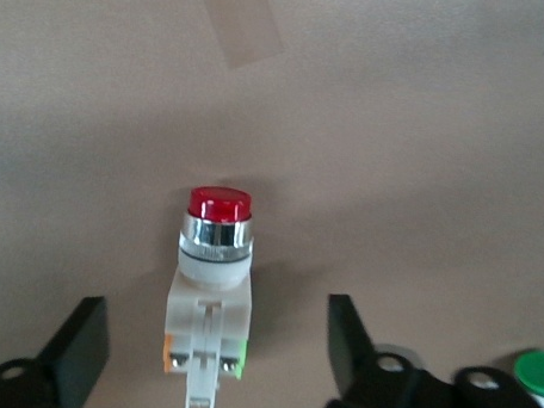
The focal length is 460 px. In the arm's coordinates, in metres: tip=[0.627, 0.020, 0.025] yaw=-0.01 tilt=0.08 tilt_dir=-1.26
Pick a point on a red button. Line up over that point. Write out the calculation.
Red button: at (215, 276)
Going straight down, the gripper lands at: (219, 313)
Error right in the image ≈ -0.001 m
Error up in the image ≈ 0.013 m
Image right, in the arm's axes = (cos(yaw), sin(yaw)) = (cos(-0.01), sin(-0.01)) = (1.000, -0.010)
Image up, in the arm's axes = (-sin(yaw), cos(yaw)) = (0.010, 1.000)
Move = error right · image right + error up · image up = -0.001 · (1.000, -0.010) + 0.013 · (0.010, 1.000) = (-0.001, 0.013) m
New position = tip + move = (0.627, 0.020) + (-0.001, 0.013) = (0.626, 0.033) m
Distance to move = √((-0.001)² + 0.013²) = 0.013 m
Lined up before moving (within 0.02 m)? 0.013 < 0.02, so yes
